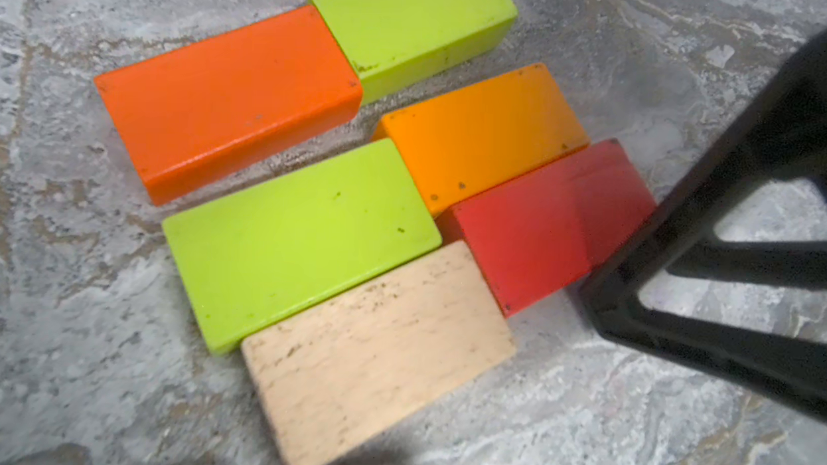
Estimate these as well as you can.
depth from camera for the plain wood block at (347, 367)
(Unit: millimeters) 92 mm
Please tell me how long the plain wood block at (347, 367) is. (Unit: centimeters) 5.5 cm
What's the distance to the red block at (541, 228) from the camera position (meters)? 0.110 m
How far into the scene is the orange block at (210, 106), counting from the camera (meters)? 0.102 m
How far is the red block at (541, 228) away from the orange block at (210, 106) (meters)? 0.084 m
